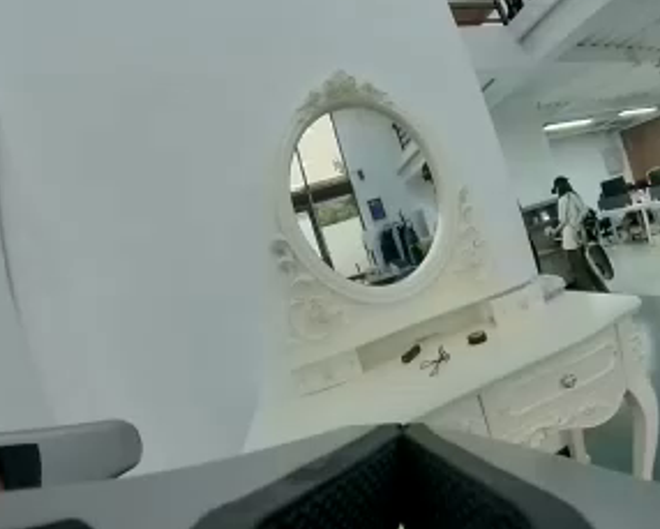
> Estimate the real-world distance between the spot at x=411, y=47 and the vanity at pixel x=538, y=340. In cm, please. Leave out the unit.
102.7
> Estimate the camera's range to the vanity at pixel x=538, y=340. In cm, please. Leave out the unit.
67.7
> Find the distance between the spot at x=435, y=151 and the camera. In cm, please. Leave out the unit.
102.7
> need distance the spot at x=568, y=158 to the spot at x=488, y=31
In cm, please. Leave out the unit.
297.4
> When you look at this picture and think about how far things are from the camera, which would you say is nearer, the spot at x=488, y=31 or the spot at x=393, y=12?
spot at x=393, y=12
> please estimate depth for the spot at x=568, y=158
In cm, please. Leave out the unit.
449.5
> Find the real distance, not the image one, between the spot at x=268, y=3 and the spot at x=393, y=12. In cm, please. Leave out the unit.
43.1
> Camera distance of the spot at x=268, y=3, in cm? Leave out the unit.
100.2
